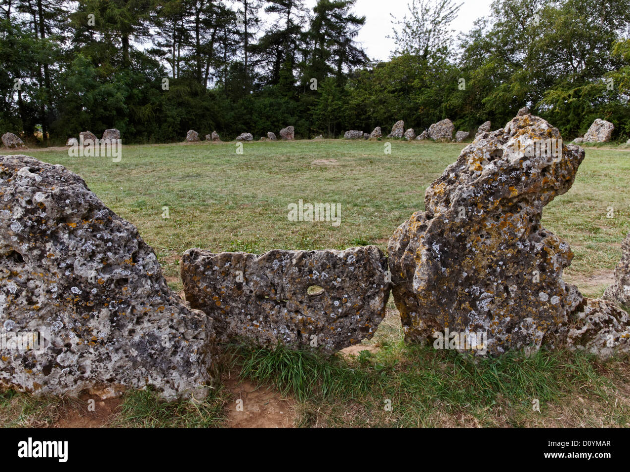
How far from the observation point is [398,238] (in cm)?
370

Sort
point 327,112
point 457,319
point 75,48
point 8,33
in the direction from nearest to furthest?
point 457,319 → point 8,33 → point 75,48 → point 327,112

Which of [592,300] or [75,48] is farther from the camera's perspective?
[75,48]

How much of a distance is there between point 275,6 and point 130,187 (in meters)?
27.6

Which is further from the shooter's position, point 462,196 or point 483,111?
point 483,111

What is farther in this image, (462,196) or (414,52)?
(414,52)

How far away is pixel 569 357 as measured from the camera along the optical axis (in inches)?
138

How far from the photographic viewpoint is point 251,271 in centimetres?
335

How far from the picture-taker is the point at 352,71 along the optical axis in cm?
3660

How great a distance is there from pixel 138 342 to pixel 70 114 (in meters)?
25.4

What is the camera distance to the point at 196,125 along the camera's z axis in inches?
1154

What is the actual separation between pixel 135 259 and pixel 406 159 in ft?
55.6

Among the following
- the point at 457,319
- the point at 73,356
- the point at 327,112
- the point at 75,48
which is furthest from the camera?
the point at 327,112

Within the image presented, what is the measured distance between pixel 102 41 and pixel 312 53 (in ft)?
53.7

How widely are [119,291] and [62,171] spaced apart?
1.04m

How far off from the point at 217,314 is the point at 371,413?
5.03 feet

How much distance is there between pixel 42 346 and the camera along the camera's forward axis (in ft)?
9.31

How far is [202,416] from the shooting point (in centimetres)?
285

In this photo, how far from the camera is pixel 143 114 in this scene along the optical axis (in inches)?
1028

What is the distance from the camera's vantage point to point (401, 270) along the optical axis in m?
3.48

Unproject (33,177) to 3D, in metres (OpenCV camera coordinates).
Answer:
(-2.03, -0.42, 2.82)

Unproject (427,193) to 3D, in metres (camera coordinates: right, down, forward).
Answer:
(1.14, -0.43, 3.97)

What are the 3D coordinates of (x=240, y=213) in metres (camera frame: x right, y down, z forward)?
(-1.87, -0.58, 9.84)
